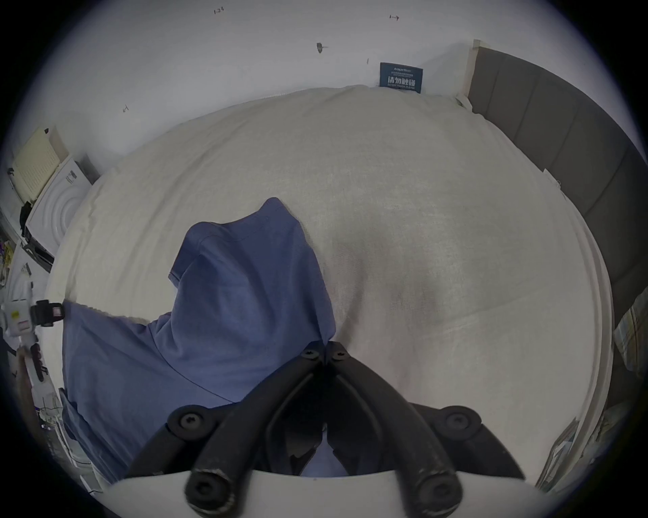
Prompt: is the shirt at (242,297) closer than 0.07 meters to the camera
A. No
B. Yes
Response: A

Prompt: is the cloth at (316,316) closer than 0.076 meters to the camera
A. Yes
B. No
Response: B

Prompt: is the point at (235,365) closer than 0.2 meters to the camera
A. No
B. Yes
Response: B

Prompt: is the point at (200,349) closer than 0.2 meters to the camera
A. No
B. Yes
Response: B

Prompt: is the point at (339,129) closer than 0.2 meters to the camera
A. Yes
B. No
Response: B

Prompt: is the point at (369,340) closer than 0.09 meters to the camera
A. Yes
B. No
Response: B

